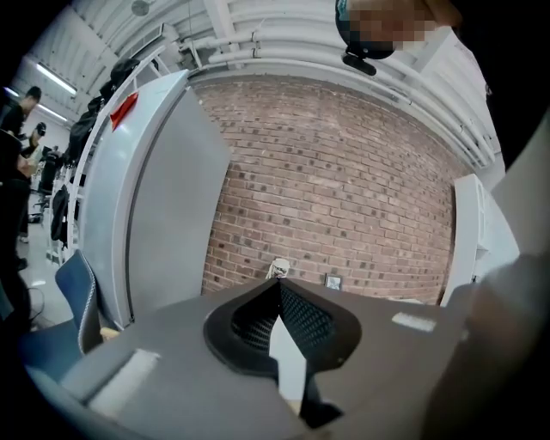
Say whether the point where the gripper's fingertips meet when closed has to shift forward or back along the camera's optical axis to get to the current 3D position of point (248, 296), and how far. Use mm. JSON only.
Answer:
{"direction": "back", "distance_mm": 34}

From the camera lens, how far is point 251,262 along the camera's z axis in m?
0.745

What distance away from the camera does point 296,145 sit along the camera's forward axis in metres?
0.781

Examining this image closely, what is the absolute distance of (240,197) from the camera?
777 mm

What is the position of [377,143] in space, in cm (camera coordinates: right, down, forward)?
(75.9, -55.1, 75.2)

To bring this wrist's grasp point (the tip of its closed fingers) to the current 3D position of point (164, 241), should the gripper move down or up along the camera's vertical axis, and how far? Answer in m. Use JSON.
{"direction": "down", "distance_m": 0.032}

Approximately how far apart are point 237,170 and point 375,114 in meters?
1.243

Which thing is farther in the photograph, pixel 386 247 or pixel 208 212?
pixel 386 247

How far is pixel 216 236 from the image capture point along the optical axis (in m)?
0.769

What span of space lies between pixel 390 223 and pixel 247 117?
126.7 cm

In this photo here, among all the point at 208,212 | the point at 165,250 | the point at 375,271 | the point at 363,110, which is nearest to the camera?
the point at 165,250

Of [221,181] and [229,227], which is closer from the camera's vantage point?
[221,181]

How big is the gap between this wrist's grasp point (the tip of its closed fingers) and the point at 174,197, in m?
0.485

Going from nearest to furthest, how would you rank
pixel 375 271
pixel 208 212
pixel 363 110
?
pixel 208 212 < pixel 375 271 < pixel 363 110

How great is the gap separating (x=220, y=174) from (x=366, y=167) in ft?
3.040

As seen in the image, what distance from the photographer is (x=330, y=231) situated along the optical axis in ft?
2.399

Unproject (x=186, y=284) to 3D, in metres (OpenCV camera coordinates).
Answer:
(-0.448, 0.340, 0.534)

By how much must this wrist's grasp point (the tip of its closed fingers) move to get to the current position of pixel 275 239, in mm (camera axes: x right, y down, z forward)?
(-13, 75, 637)

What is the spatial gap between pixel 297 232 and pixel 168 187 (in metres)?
0.645

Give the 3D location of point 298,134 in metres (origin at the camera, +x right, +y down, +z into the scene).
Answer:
(0.150, -0.561, 0.787)

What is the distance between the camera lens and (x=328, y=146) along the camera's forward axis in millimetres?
769

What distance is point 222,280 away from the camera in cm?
74.6

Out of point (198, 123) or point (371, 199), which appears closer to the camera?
point (198, 123)

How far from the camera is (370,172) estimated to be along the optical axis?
0.741 m

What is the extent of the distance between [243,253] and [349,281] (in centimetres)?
67.7

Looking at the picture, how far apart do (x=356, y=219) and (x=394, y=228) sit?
0.323 metres

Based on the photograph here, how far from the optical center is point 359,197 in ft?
2.411
